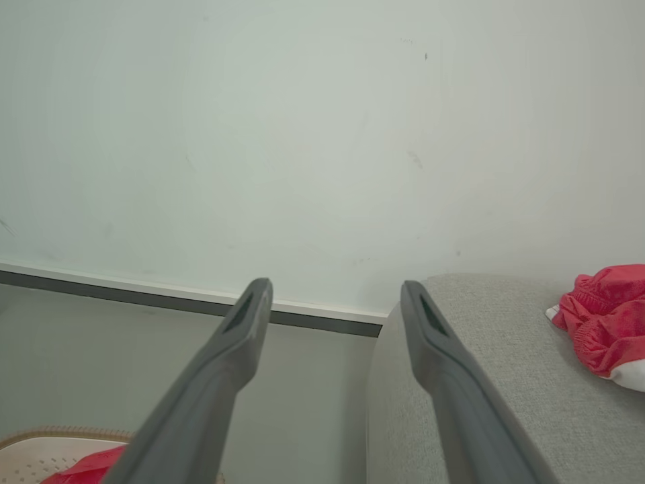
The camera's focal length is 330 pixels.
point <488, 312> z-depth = 344 mm
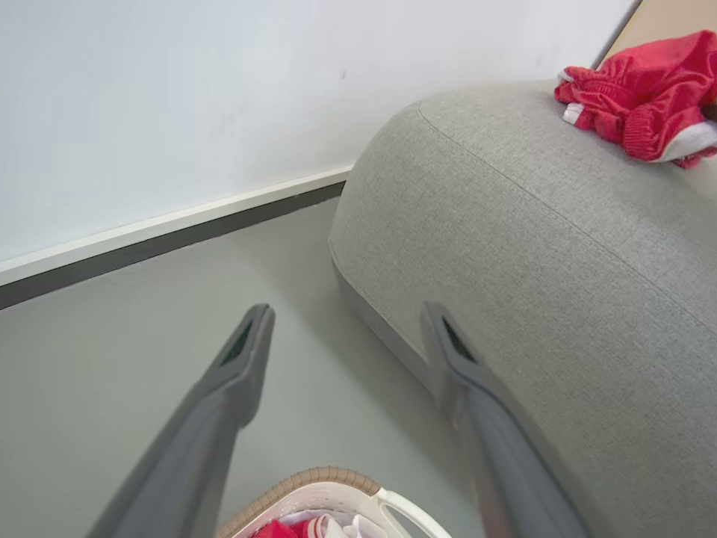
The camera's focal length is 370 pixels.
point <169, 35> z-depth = 375 mm
